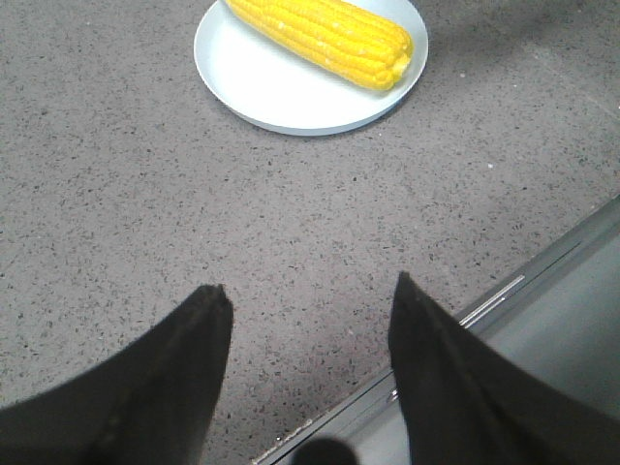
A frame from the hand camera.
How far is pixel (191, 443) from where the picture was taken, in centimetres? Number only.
9.7
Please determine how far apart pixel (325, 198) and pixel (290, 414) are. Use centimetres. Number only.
13.7
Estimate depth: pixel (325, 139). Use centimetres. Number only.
34.9
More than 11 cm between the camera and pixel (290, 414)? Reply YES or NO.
YES.
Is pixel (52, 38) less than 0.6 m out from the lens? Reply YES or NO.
YES.
